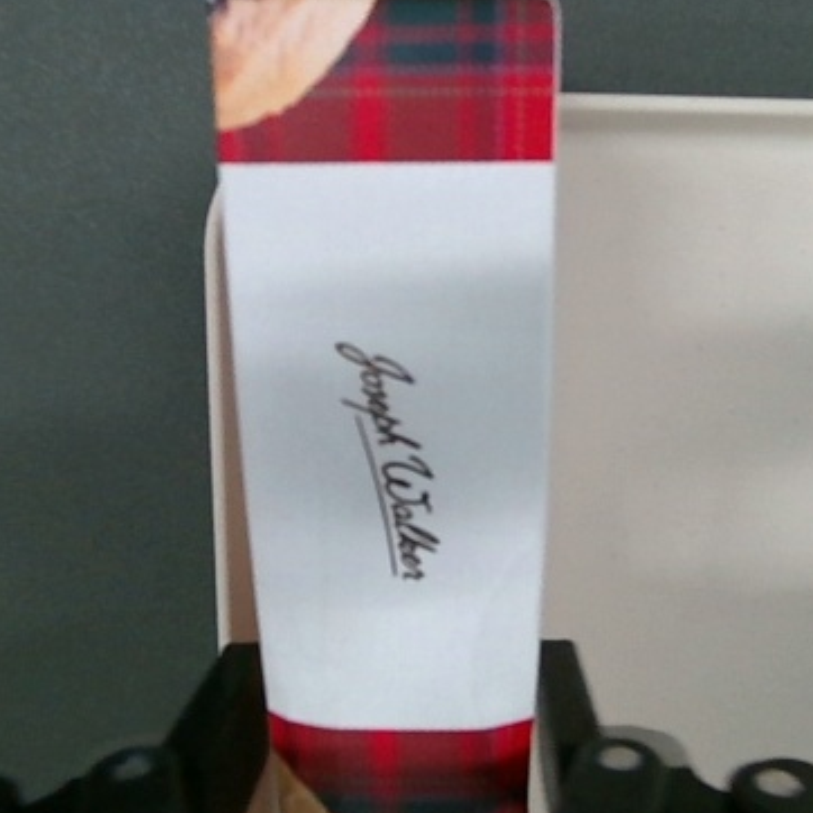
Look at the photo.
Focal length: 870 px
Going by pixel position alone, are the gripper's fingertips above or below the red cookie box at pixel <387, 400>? below
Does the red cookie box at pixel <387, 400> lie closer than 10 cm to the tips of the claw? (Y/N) Y
